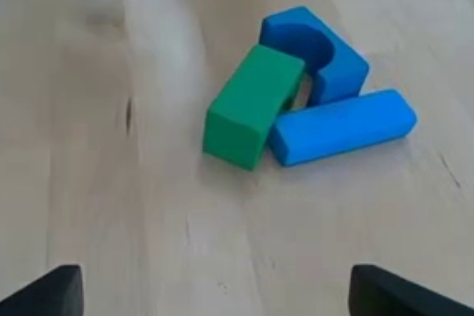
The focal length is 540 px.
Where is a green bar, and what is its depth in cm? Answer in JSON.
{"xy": [252, 107], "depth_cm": 26.3}
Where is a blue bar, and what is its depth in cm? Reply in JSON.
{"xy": [343, 127], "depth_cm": 27.5}
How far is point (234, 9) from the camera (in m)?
0.359
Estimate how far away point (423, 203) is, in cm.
26.5
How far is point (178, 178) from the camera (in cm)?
27.3
